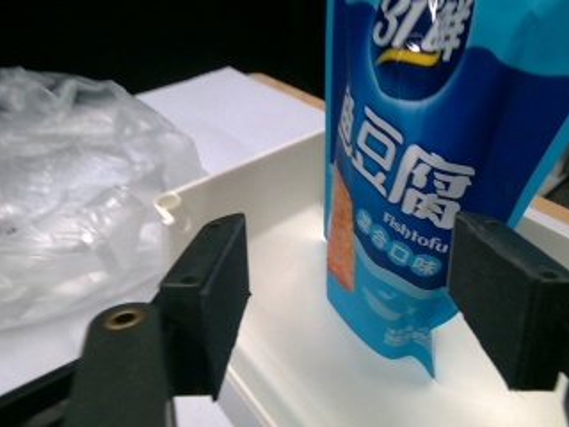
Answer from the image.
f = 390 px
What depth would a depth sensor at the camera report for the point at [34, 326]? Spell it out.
three hundred six millimetres

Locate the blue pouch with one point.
[438, 169]

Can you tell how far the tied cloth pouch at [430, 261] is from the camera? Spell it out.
not in the image

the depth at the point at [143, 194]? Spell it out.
two hundred eighty-four millimetres

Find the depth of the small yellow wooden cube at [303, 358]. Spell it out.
not found

